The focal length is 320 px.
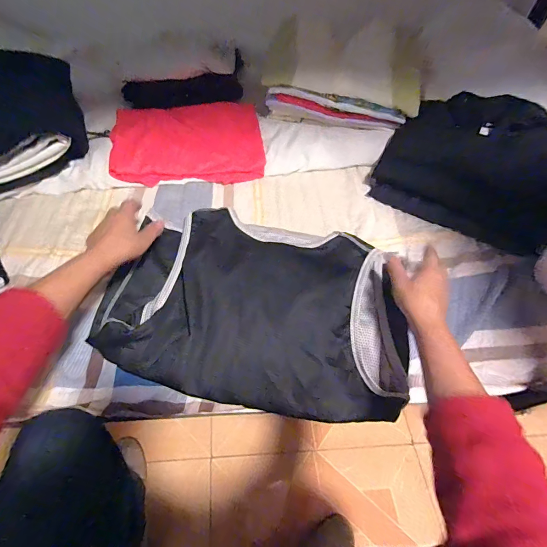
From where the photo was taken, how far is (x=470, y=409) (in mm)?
340

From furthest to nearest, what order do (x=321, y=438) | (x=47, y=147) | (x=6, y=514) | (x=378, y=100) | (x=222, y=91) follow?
(x=321, y=438), (x=222, y=91), (x=378, y=100), (x=47, y=147), (x=6, y=514)

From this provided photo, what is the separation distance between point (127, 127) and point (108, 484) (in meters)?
0.633

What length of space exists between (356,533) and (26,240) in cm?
87.1

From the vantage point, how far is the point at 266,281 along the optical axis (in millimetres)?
500

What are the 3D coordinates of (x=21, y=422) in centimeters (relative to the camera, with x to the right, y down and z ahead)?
(-31.9, 18.7, 39.5)

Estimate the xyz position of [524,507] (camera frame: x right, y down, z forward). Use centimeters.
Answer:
(19.7, 18.3, 28.2)

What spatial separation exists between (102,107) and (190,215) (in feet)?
1.447

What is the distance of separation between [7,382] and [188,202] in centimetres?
40.5

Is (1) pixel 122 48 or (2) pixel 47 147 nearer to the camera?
(2) pixel 47 147

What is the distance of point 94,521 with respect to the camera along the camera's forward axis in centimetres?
43.3

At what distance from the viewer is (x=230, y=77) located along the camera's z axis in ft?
2.398

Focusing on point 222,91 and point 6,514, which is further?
point 222,91

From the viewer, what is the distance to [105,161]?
59.5 cm

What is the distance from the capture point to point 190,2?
28.60 inches

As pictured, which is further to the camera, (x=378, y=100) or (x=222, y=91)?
(x=222, y=91)

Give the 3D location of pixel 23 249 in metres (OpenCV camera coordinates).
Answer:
(-0.409, -0.040, 0.499)

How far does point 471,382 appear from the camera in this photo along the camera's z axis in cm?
35.7

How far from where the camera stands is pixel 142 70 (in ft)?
2.478

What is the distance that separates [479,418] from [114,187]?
0.641m

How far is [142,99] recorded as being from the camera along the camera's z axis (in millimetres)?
694

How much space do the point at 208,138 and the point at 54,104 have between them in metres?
0.303

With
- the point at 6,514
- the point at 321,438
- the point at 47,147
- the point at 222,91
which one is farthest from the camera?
the point at 321,438
